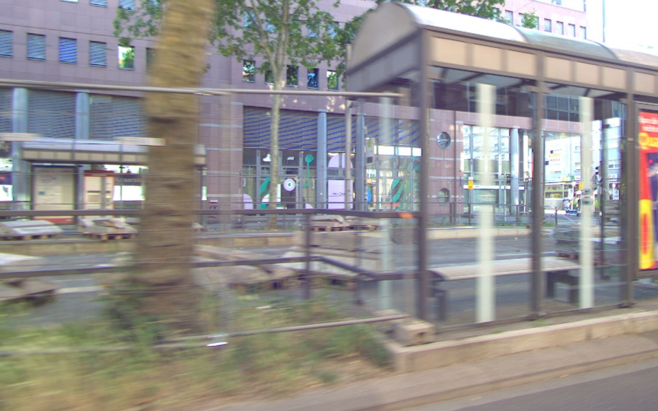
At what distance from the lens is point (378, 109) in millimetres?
4508

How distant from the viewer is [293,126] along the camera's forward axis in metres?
29.5

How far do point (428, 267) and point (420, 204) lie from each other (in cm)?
340

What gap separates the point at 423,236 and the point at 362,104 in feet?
3.98

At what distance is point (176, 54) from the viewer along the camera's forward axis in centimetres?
357

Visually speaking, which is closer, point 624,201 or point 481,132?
point 481,132

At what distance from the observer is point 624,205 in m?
4.88

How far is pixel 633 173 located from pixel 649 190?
35 cm

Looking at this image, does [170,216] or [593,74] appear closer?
[170,216]

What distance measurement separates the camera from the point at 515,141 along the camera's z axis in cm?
3764

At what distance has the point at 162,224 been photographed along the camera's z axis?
135 inches

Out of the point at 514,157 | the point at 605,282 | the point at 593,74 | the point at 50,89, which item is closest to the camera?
the point at 593,74

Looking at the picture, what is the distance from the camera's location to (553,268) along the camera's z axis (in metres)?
5.27

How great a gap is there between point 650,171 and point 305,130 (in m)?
25.7

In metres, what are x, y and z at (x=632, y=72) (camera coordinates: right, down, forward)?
(3.32, -1.40, 4.87)

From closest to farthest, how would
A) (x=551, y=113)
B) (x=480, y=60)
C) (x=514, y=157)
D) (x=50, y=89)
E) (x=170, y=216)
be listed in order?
(x=170, y=216) → (x=480, y=60) → (x=551, y=113) → (x=50, y=89) → (x=514, y=157)

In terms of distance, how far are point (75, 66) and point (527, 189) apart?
26312 millimetres

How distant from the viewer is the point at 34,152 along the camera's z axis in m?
13.8

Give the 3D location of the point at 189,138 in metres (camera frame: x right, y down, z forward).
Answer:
(-1.04, -0.48, 3.43)

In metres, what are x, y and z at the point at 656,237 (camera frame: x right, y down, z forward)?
(3.73, 0.35, 5.11)

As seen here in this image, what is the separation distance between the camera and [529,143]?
4353 mm

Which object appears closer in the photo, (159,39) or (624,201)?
(159,39)

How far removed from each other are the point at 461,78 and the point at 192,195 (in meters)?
3.98
